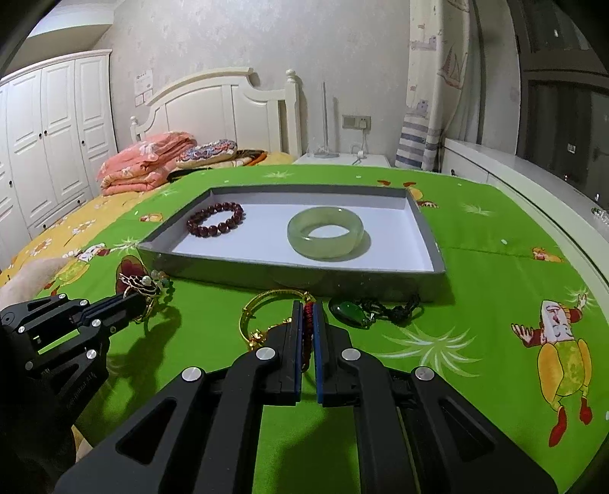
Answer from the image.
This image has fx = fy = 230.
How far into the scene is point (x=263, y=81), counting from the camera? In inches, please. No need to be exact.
around 47 inches

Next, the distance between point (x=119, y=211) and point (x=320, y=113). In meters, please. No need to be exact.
around 1.28 meters

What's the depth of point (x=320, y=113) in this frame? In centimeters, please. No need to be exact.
around 127 centimeters

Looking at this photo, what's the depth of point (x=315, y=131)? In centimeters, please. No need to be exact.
around 134 centimeters

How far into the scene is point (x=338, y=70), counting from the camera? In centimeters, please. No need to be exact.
around 108 centimeters

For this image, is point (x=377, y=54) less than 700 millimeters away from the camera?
nope

